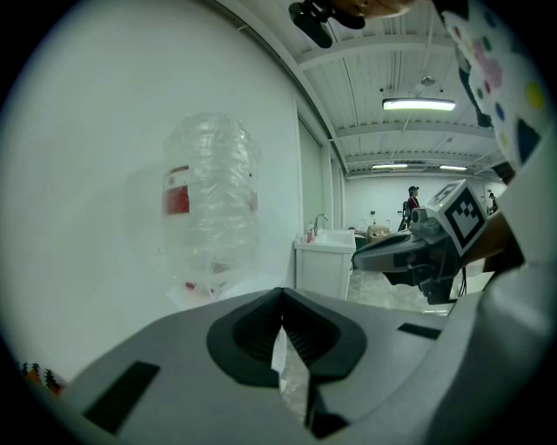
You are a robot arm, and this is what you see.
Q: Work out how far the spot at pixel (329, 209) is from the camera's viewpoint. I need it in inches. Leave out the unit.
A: 107.9
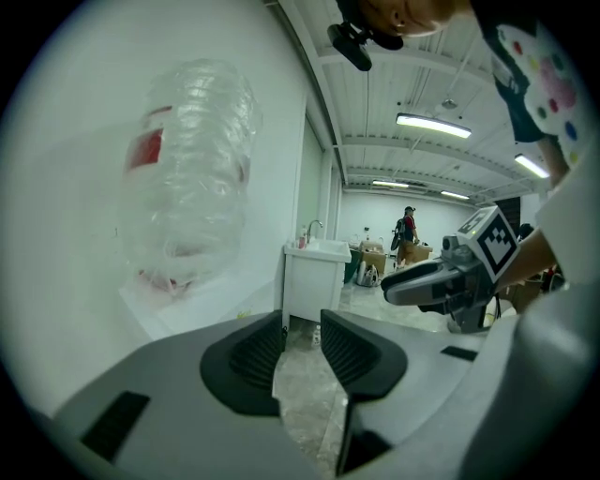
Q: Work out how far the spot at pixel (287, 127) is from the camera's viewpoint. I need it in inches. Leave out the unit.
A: 36.1
